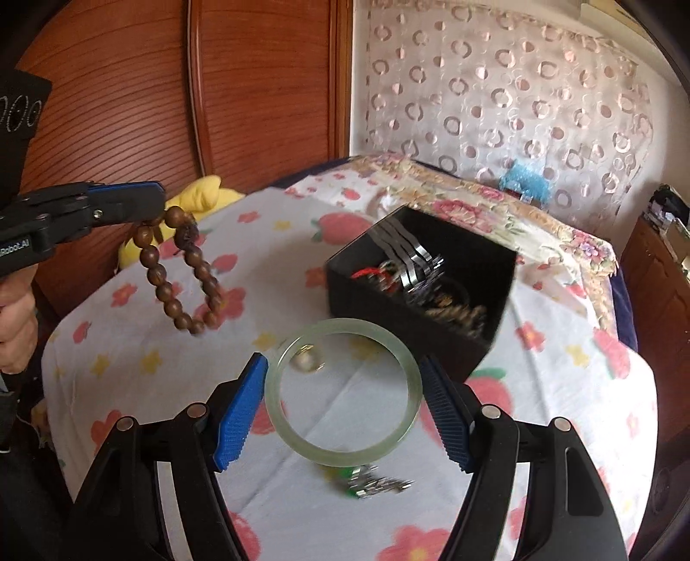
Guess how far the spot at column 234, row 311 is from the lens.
I'd estimate 0.23 m.

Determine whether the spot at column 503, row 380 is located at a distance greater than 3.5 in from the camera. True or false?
True

